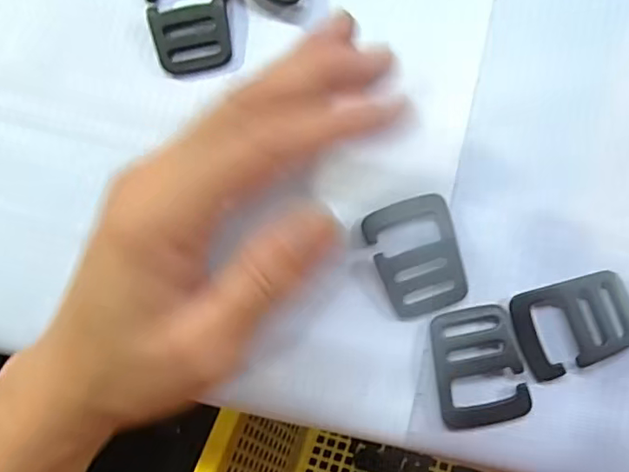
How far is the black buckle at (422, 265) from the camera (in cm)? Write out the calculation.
Endpoints: (397, 202), (434, 312)
Physical size ≈ 4.4 cm
Apparent size = √((434 - 397)² + (312 - 202)²) = 116 px
Focal length ≈ 570 px
Depth = focal length · physical size / apparent size = 570 · 4.4 / 116 = 21.6 cm
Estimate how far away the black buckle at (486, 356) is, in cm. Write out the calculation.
Endpoints: (466, 307), (490, 425)
Physical size ≈ 4.4 cm
Apparent size = √((490 - 466)² + (425 - 307)²) = 120 px
Depth = focal length · physical size / apparent size = 570 · 4.4 / 120 = 20.9 cm
